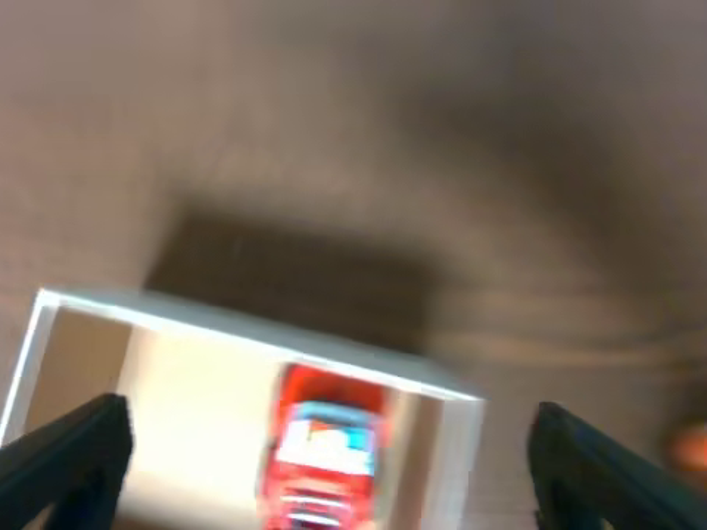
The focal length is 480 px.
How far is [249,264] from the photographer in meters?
0.299

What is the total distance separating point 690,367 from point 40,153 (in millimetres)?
432

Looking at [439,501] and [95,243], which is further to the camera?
[95,243]

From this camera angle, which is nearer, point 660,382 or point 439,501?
point 439,501

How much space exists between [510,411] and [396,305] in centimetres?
9.5

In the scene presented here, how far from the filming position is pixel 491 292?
0.994 feet

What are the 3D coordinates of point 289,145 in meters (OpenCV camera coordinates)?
(-0.041, -0.077, 0.304)

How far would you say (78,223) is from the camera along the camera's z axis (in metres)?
0.296

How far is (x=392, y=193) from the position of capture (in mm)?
305

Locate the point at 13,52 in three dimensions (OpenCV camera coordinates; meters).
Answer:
(-0.227, -0.142, 0.302)

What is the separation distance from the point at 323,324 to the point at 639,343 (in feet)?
0.641

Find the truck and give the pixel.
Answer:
(326, 470)

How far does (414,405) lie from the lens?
298 millimetres

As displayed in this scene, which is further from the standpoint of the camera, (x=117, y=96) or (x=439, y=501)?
(x=117, y=96)

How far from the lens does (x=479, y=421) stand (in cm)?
29.8

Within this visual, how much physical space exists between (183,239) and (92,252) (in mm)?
60

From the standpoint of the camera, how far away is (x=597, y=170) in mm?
310

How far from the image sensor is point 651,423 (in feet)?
0.988
